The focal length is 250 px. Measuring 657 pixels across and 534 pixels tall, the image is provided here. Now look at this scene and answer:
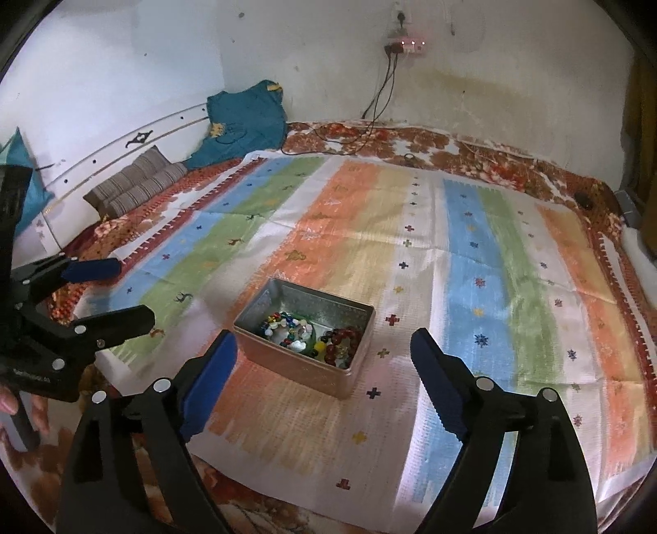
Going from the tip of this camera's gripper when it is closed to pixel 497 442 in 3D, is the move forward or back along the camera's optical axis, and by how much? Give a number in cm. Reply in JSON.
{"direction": "back", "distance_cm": 8.4}

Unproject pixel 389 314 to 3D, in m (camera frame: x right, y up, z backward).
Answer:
(0.087, -0.064, -0.348)

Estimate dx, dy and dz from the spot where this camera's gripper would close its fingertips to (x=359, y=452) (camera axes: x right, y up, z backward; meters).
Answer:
(0.031, -0.147, -0.072)

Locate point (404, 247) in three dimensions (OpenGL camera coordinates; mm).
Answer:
(141, 40, -450)

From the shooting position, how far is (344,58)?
0.81 m

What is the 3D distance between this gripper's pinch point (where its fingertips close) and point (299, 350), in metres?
0.19

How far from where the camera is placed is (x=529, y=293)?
35.0 cm

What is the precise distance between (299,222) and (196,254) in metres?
0.23

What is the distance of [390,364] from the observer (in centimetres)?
28.3

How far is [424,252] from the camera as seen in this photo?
43.5 cm

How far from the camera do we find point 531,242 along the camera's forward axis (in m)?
0.46

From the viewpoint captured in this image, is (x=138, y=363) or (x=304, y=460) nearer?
(x=304, y=460)

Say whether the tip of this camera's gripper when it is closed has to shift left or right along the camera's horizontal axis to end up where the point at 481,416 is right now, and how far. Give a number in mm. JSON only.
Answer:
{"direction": "right", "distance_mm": 45}

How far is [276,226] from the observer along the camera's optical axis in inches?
20.36

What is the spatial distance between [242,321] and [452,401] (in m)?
0.25

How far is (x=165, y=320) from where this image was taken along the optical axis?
335 millimetres

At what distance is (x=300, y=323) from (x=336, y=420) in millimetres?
142

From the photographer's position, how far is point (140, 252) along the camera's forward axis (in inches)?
18.57

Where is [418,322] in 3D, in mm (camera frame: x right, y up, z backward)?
(125, -74, -328)

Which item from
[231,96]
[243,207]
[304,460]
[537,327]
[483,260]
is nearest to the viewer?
[304,460]

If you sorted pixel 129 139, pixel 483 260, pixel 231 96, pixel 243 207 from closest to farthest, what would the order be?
pixel 483 260 → pixel 243 207 → pixel 129 139 → pixel 231 96

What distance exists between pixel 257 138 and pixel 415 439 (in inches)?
41.84

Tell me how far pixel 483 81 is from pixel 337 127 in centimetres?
68.4

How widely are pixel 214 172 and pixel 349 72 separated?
2.337 feet

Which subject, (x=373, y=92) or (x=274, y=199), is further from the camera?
(x=373, y=92)

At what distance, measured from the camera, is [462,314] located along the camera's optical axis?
1.101ft

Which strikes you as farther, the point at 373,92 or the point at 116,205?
the point at 373,92
